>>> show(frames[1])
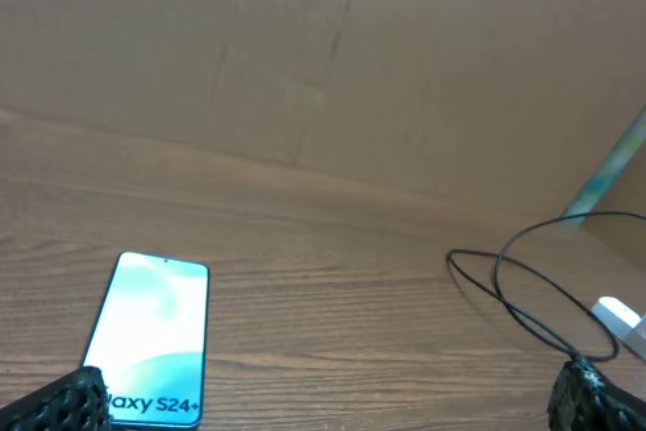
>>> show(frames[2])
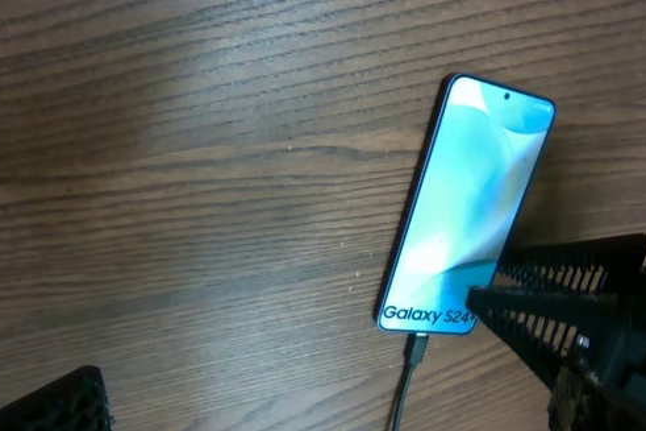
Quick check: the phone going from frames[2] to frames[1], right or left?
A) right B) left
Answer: B) left
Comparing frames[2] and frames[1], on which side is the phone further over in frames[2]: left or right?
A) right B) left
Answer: A) right
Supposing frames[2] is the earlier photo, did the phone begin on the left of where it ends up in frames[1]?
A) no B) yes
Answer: A) no
